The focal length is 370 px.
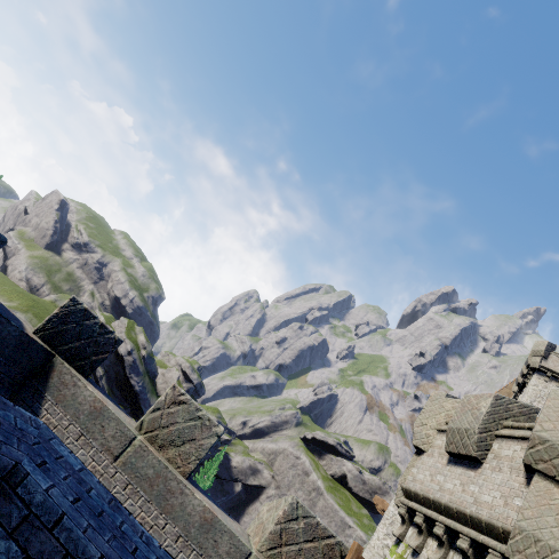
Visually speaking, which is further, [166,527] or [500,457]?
[500,457]

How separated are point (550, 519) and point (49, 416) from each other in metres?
9.56

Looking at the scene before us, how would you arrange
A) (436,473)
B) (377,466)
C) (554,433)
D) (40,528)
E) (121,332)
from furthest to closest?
1. (377,466)
2. (121,332)
3. (436,473)
4. (554,433)
5. (40,528)

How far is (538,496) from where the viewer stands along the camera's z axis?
7.93 meters

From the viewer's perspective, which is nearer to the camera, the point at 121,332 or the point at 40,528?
the point at 40,528

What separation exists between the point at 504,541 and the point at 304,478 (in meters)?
62.2

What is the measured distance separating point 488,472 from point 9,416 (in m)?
10.4

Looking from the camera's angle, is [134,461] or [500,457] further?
[500,457]

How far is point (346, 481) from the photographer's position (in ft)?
217

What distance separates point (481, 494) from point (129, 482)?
8.04 metres

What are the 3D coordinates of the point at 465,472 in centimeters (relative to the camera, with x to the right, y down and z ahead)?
(484, 503, 1026)

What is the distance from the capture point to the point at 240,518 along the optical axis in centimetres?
6433

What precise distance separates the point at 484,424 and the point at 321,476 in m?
61.2

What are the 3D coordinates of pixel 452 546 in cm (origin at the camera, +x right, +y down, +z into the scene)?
(419, 654, 972)

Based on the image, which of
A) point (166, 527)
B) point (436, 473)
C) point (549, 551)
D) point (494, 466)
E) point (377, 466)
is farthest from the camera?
point (377, 466)

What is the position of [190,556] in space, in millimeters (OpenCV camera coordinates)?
(-1475, 4452, 6161)

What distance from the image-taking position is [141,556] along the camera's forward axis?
10.3 feet

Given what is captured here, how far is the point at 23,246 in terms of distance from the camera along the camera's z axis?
7295 centimetres

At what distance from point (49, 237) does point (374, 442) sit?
83.2 m

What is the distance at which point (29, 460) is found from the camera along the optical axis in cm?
292

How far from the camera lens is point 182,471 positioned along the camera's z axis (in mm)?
6778

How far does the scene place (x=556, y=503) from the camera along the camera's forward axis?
775 cm

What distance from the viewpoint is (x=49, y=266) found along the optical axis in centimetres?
7276
